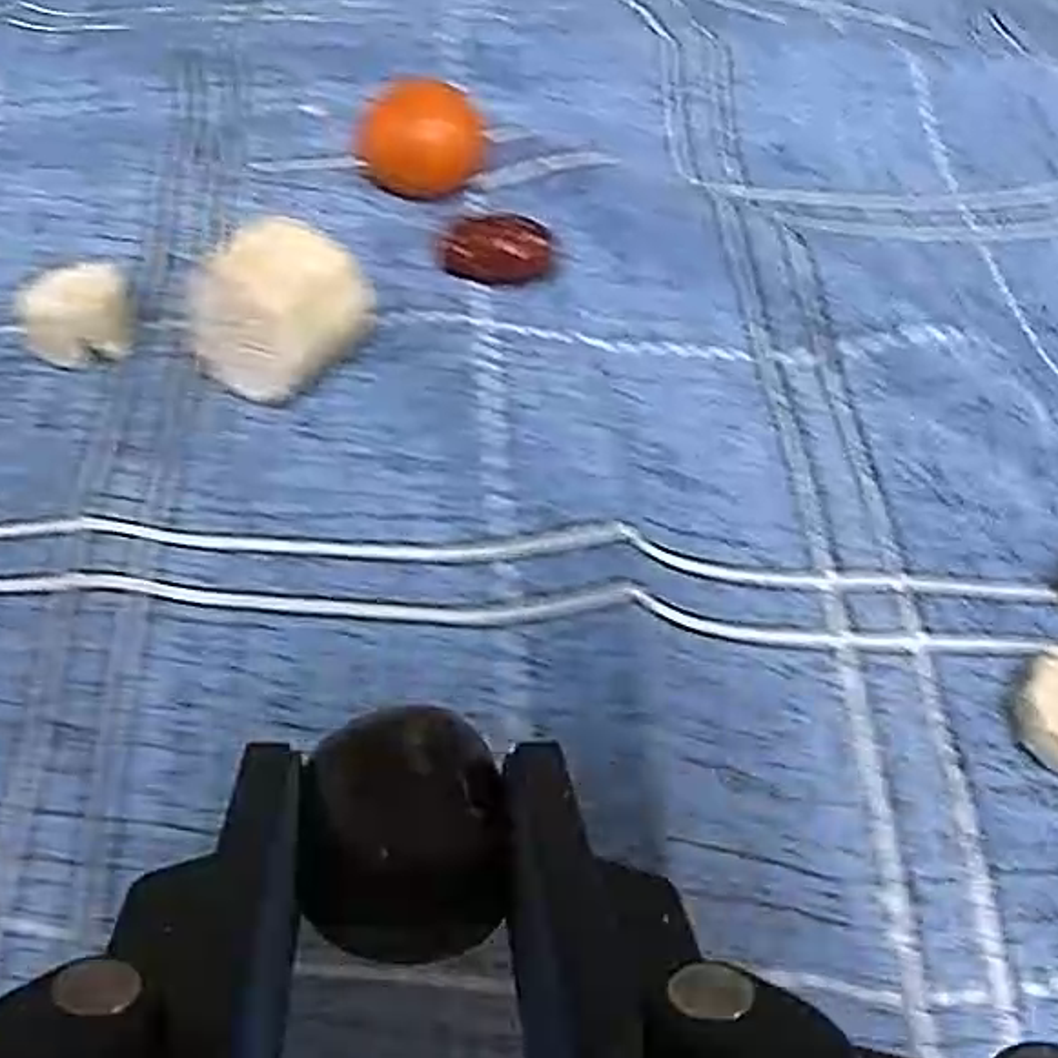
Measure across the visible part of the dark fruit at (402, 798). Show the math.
Actual size ≈ 2.7 cm
Edges: (402, 707), (402, 962)
Apparent size = 962 - 707 = 255 px
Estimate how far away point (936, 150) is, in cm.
31.9
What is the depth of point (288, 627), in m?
0.211
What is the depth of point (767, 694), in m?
0.195
